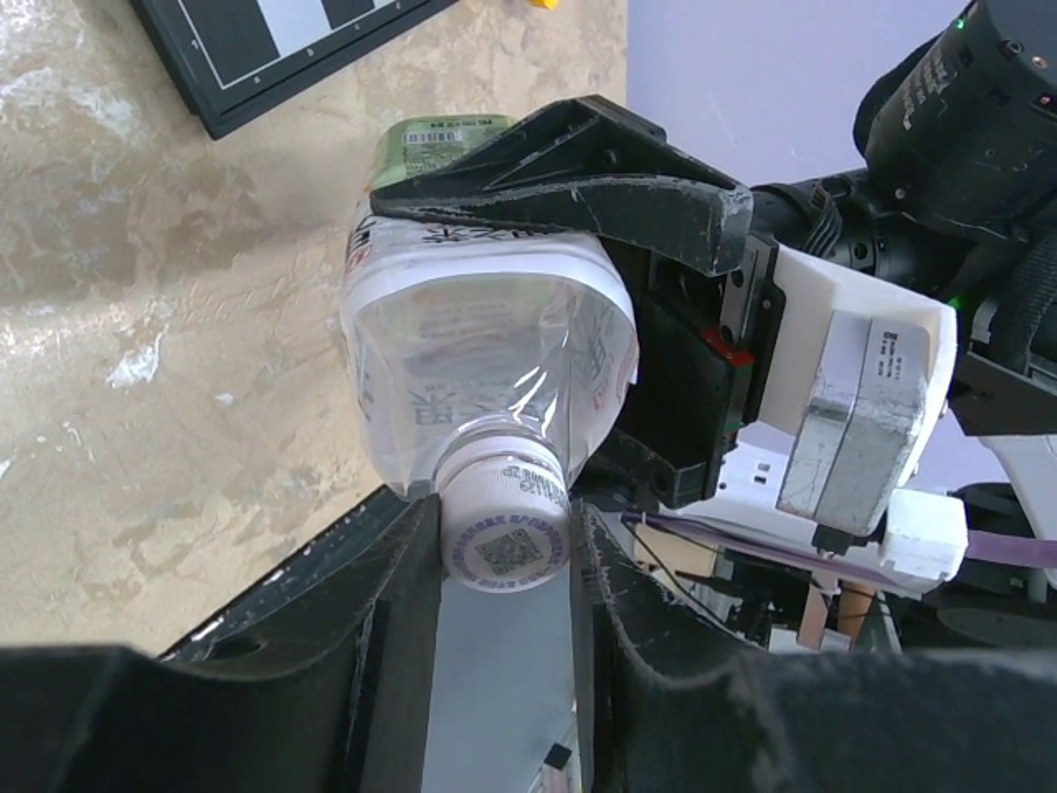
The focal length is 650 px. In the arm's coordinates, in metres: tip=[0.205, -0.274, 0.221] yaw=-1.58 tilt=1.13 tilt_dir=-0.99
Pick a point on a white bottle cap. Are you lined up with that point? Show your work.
White bottle cap: pixel (506, 529)
Going straight down, the gripper lands at: (38, 378)
Error right in the image ≈ -0.011 m, ignoring height (the point only appears right of the landing spot because of the viewpoint)
Error up in the image ≈ 0.002 m
Image right, in the arm's axes = (cos(yaw), sin(yaw)) = (cos(-1.58), sin(-1.58)) = (-0.009, -1.000)
Image up, in the arm's axes = (-sin(yaw), cos(yaw)) = (1.000, -0.009)
Move = error right × image right + error up × image up = -0.011 × (-0.009, -1.000) + 0.002 × (1.000, -0.009) = (0.002, 0.011) m
Goal = tip + move = (0.205, -0.274) + (0.002, 0.011) = (0.207, -0.263) m
Distance to move = √(0.002² + 0.011²) = 0.011 m
Lined up (within 0.02 m)? 0.011 < 0.02, so yes
